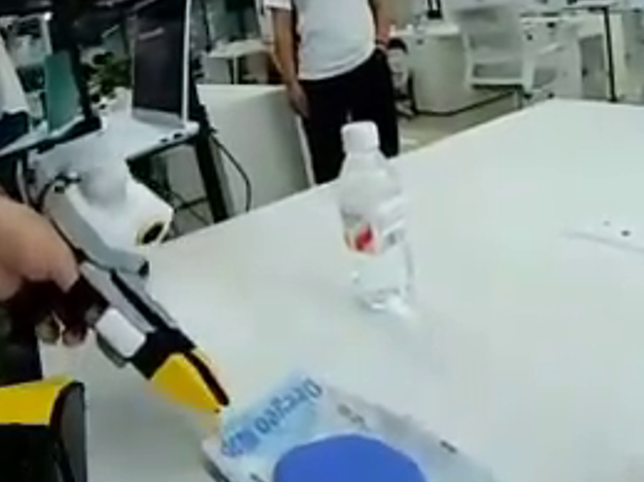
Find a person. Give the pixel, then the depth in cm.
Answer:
[326, 21], 180.7 cm

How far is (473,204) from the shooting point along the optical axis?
70.2 cm

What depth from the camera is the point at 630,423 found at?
30.3cm

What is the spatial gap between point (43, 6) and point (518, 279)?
1.785 m

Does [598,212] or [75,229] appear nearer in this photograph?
[75,229]

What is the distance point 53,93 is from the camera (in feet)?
5.040

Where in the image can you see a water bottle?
(376,217)

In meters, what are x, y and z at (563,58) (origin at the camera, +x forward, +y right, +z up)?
(2.934, 1.527, 1.128)

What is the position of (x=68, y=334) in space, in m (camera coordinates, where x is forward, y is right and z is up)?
(0.349, -0.184, -0.073)

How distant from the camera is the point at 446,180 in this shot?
2.658 ft

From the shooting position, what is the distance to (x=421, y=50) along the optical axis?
12.388ft

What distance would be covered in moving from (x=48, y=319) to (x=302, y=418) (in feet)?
0.658

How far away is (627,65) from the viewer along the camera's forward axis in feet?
11.007

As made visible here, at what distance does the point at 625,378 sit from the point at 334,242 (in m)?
0.415

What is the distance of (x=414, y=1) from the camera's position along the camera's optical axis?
4.993 meters

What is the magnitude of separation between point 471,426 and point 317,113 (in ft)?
5.584

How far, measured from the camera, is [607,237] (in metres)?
0.531

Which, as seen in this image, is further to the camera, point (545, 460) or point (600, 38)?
point (600, 38)

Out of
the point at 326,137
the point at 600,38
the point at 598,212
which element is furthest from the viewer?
the point at 600,38
